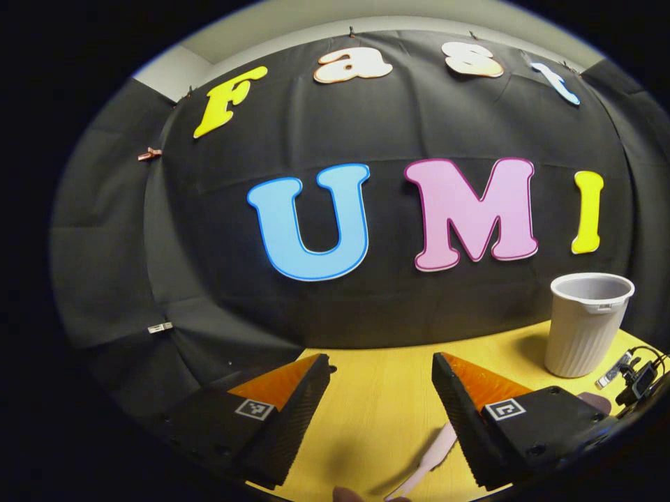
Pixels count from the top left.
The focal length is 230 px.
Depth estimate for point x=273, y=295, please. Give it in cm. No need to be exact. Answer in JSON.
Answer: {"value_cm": 61}
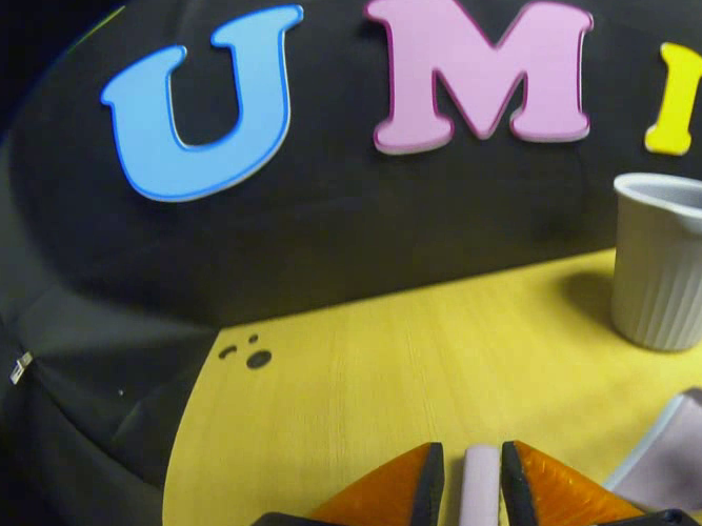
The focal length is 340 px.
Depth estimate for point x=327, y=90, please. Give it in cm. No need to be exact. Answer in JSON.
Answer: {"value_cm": 39}
